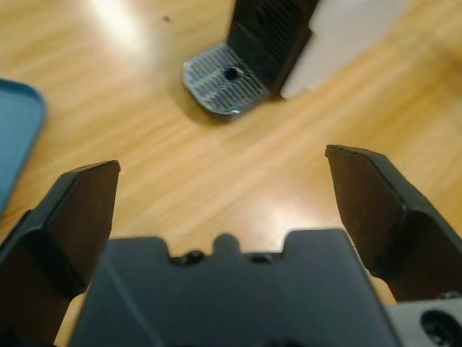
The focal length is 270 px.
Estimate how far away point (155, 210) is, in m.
0.258
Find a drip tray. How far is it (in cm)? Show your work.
Position in the image: (225, 87)
Edges: (196, 55), (246, 110)
Apparent span = sqrt((246 - 196)^2 + (110 - 55)^2) = 74 px
True span: about 8.3 cm
Depth = focal length * true span / apparent span = 270 * 8.3 / 74 = 30.3 cm
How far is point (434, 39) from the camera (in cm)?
40.1
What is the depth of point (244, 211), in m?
0.270
